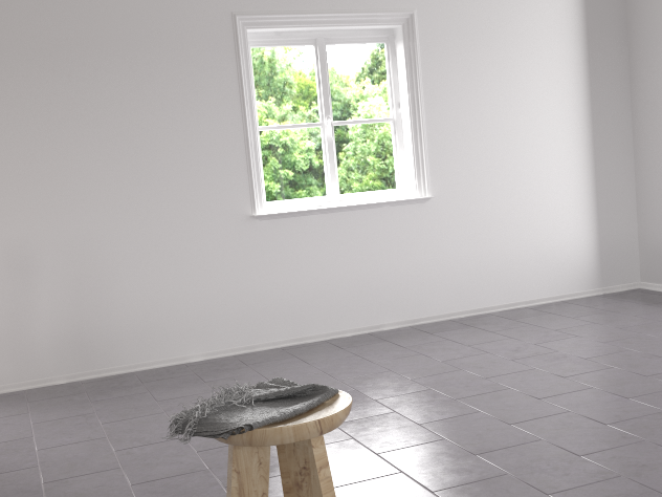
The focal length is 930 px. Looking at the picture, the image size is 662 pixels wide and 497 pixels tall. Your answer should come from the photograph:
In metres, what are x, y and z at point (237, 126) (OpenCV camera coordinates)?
(-0.57, -0.75, 5.80)

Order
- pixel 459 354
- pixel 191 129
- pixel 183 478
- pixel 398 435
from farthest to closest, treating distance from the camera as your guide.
pixel 191 129, pixel 459 354, pixel 398 435, pixel 183 478

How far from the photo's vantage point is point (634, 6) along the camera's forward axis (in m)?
6.62

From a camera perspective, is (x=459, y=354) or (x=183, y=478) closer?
(x=183, y=478)

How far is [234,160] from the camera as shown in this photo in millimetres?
5804

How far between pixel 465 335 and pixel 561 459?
8.03 feet

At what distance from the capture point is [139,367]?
5681 mm

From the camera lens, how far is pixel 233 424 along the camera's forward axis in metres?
2.48

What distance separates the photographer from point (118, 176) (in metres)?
5.58

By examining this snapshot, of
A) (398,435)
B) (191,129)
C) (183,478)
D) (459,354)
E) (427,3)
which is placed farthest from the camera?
(427,3)

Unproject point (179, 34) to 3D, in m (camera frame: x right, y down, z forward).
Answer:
(-0.90, -1.28, 5.65)

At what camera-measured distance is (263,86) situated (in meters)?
6.05

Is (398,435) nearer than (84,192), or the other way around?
(398,435)

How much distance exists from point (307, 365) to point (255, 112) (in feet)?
5.37

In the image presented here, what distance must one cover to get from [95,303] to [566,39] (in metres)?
3.69

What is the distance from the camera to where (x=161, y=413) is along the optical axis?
15.1 feet

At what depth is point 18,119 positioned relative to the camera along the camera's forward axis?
212 inches

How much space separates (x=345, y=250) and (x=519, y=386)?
6.42ft

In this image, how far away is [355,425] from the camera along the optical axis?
13.3 ft

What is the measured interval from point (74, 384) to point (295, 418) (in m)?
3.24

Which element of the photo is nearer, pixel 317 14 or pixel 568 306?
pixel 317 14

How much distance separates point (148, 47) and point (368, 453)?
3.03 meters

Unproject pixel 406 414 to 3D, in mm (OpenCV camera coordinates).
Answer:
(341, 746, 4147)
